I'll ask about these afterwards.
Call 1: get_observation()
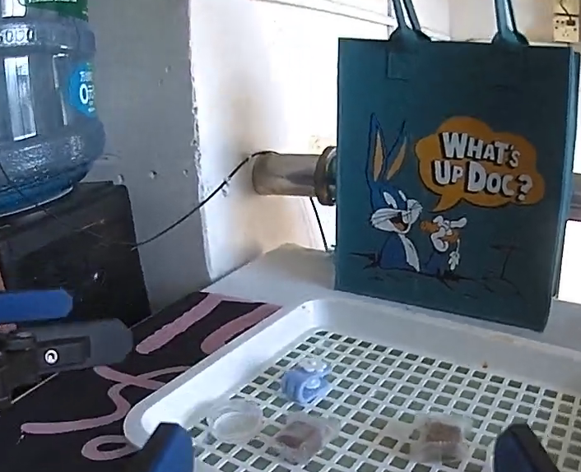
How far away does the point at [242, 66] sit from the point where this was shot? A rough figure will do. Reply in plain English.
The point at [242, 66] appears at a camera distance of 673 mm.
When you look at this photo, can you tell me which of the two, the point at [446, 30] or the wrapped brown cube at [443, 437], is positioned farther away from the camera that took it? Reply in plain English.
Ranking the point at [446, 30] and the wrapped brown cube at [443, 437] by depth, the farther comes out as the point at [446, 30].
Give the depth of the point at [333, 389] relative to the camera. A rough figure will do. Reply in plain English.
Judging by eye, the point at [333, 389] is 388 mm from the camera.
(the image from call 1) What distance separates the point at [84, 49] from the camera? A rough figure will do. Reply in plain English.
The photo places the point at [84, 49] at a depth of 546 mm.
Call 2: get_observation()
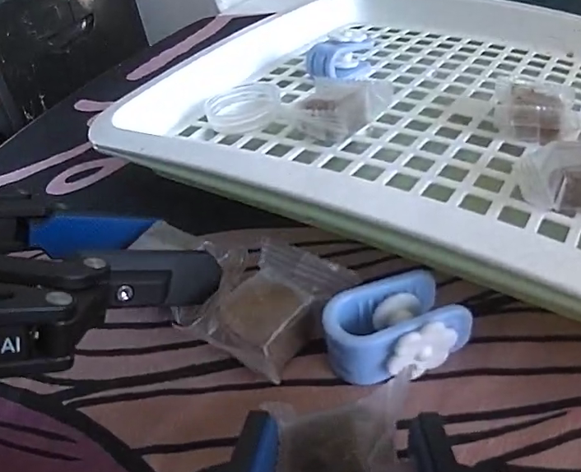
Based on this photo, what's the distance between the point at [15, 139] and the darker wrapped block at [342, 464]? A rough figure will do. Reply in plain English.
Measured point to point, the point at [15, 139] and the darker wrapped block at [342, 464] are 351 mm apart.
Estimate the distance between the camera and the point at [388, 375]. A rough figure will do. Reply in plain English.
The camera is separated from the point at [388, 375] by 142 mm.
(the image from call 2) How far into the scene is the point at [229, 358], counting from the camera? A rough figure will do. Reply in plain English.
Relative to the camera, the point at [229, 358] sits at a depth of 163 mm.
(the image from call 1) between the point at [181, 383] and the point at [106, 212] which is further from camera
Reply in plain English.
Comparing the point at [106, 212] and the point at [181, 383], the more distant object is the point at [106, 212].
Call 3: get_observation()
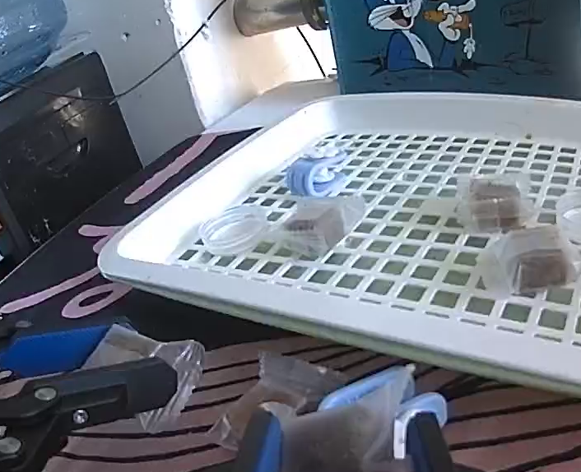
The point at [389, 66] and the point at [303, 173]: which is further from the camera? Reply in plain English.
Of the point at [389, 66] and the point at [303, 173], the one farther from the camera is the point at [389, 66].
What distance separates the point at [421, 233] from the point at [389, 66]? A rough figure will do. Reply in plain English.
distance from the point at [421, 233] to the point at [389, 66] is roughly 292 mm
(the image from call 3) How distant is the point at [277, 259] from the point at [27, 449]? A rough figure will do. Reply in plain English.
In the real scene, the point at [27, 449] and the point at [277, 259] are separated by 173 mm, point to point.
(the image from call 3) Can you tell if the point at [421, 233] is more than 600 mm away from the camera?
no
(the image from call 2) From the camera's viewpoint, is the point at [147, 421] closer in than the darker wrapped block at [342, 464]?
no
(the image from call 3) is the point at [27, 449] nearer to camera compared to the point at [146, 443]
yes
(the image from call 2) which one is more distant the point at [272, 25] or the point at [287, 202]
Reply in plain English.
For the point at [272, 25] versus the point at [287, 202], the deeper object is the point at [272, 25].
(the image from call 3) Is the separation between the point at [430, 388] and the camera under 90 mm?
no
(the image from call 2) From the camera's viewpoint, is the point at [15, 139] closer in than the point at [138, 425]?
no
